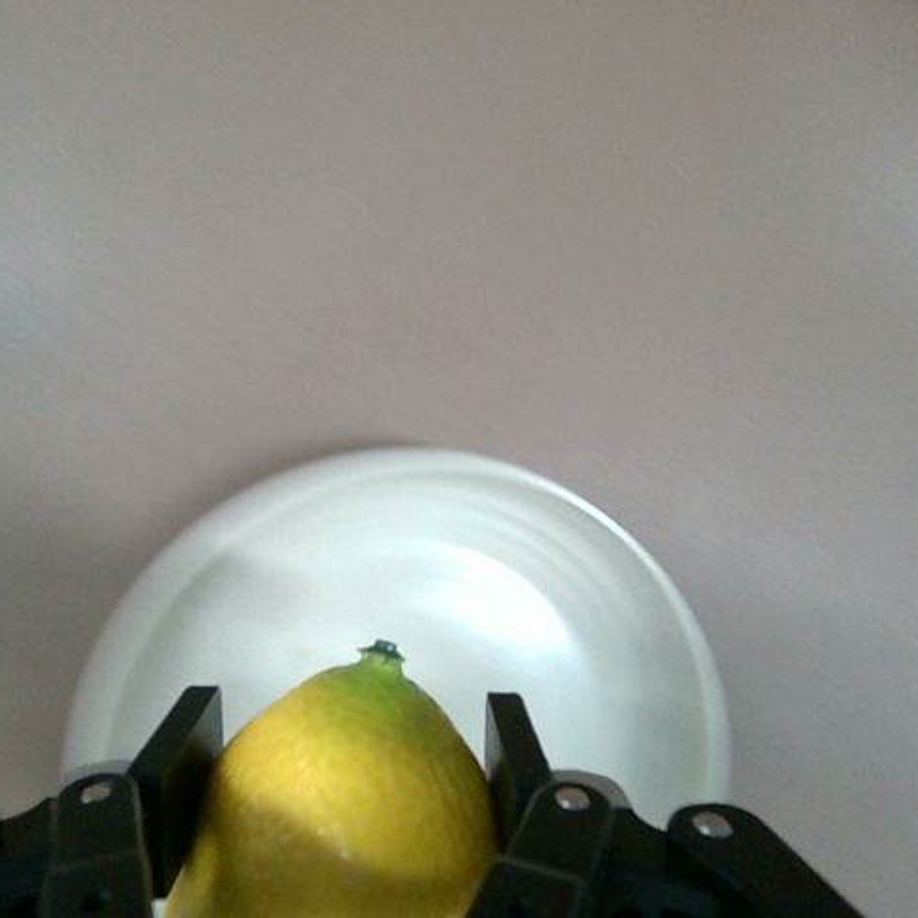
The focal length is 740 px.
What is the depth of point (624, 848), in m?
0.109
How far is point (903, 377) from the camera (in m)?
0.271
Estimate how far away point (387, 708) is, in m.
0.132
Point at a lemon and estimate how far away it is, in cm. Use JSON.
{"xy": [349, 802], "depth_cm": 11.7}
